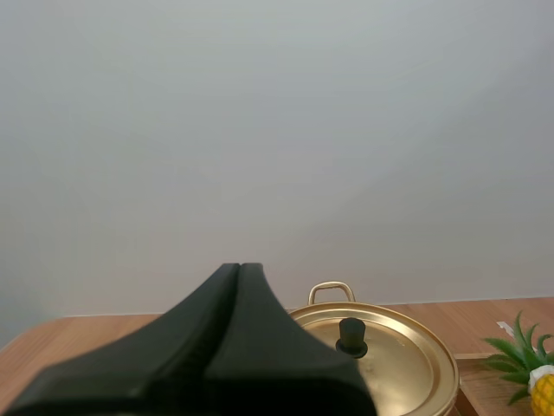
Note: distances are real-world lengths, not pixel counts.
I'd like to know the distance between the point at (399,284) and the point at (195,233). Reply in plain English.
Around 12.2 in.
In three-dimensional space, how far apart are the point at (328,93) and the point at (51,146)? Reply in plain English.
14.8 in
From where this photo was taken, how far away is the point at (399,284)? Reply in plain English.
19.6 in.
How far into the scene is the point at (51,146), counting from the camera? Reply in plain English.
17.6 in or so.
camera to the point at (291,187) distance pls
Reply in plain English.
18.5 in, roughly.
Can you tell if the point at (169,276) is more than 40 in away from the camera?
No.
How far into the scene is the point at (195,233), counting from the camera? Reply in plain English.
Roughly 19.0 in from the viewpoint.
